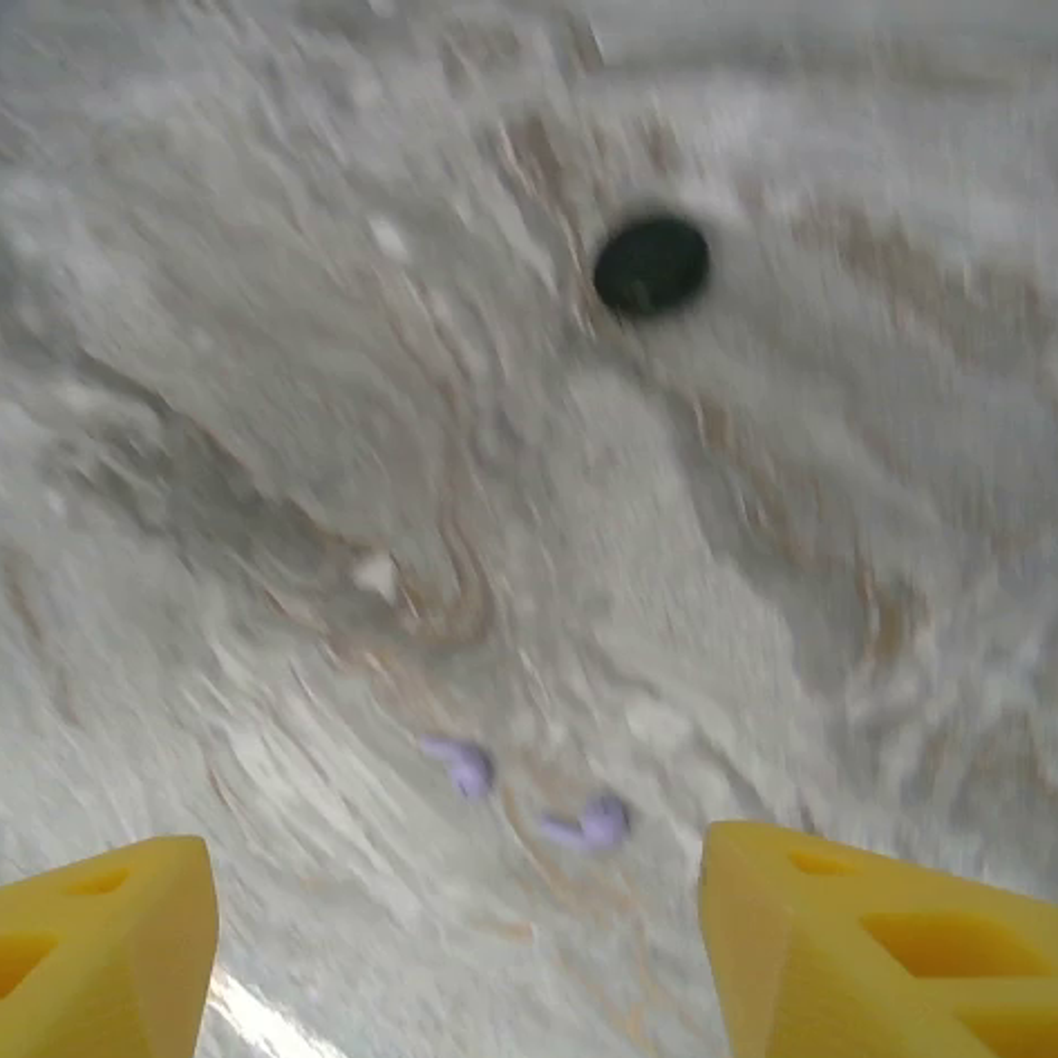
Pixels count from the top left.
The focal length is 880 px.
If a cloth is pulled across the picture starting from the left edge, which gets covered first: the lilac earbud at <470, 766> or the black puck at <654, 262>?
the lilac earbud
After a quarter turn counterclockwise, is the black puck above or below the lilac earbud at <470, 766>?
above
